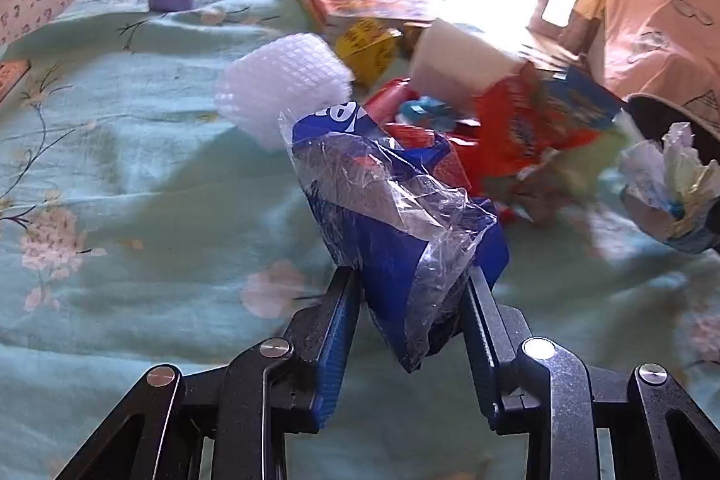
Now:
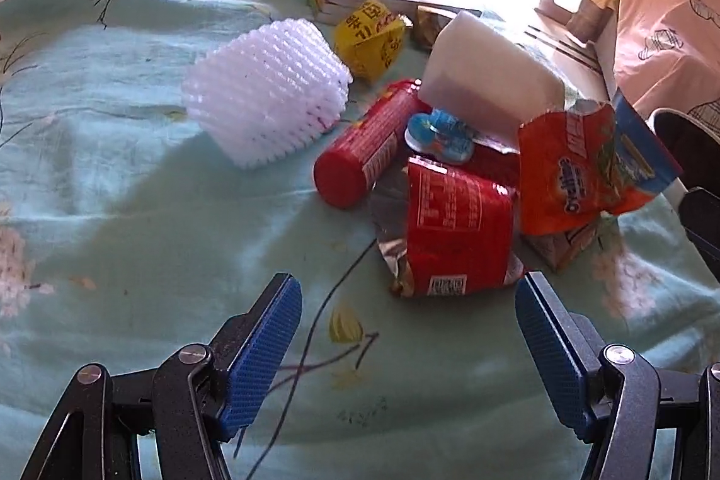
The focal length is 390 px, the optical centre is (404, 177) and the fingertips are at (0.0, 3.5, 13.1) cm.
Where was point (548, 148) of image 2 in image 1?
[502, 108]
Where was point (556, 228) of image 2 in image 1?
[516, 170]
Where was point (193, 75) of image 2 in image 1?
[224, 79]
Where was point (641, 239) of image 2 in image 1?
[618, 199]
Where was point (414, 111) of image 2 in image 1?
[405, 99]
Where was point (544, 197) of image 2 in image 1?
[503, 147]
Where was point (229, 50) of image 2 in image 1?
[253, 57]
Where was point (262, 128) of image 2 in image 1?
[282, 118]
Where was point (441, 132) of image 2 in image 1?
[428, 113]
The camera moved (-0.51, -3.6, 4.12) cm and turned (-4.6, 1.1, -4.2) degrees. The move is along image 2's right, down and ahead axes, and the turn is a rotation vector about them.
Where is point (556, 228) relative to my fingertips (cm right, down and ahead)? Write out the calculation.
Match in image 1: (516, 170)
Lens distortion: small
With the camera's turn undone = (516, 170) rotated by (4.6, -1.1, 4.2) degrees = (510, 147)
Parallax in y = 147 - 228 = -81 px
Pixels from centre = 147 - 177 = -30 px
Depth = (focal length * move down - pixels from centre * move ahead) / parallax = (390 * (-3.6) - (-30) * 4.12) / (-81) = (-1404 - (-123.6)) / (-81) = -1280.4 / (-81) = 15.8 cm
Right of the camera ~ 6.6 cm
Down from the camera ~ 2.2 cm
Offset = (right, down, depth) - fingertips = (6.6, 2.2, 15.8) - (0.0, 3.5, 13.1) = (6.6, -1.3, 2.7) cm
Would closing now pinch that exact spot? no
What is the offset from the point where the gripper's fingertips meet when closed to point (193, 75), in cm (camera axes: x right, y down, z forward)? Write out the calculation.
Match in image 1: (224, 79)
Lens distortion: noticeable, but triangulation still works here
With the camera's turn undone = (224, 79) rotated by (4.6, -1.1, 4.2) degrees = (219, 30)
Parallax in y = 30 - 75 = -45 px
Pixels from centre = 30 - 177 = -147 px
Depth = (focal length * move down - pixels from centre * move ahead) / parallax = (390 * (-3.6) - (-147) * 4.12) / (-45) = (-1404 - (-605.64)) / (-45) = -798.36 / (-45) = 17.7 cm
Right of the camera ~ -11.0 cm
Down from the camera ~ -5.3 cm
Offset = (right, down, depth) - fingertips = (-11.0, -5.3, 17.7) - (0.0, 3.5, 13.1) = (-11.0, -8.8, 4.6) cm
Would closing now pinch that exact spot? no
